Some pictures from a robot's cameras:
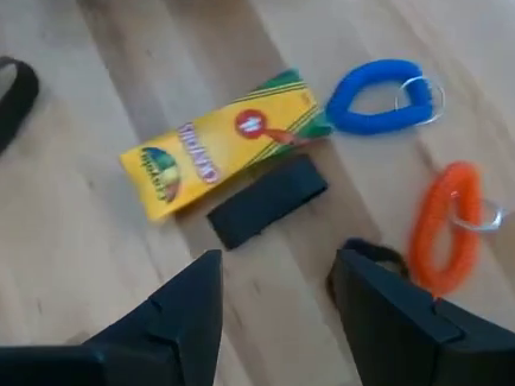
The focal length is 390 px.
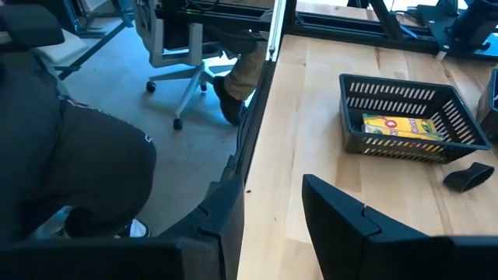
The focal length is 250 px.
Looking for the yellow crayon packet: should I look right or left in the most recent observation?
right
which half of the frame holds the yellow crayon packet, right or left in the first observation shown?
left
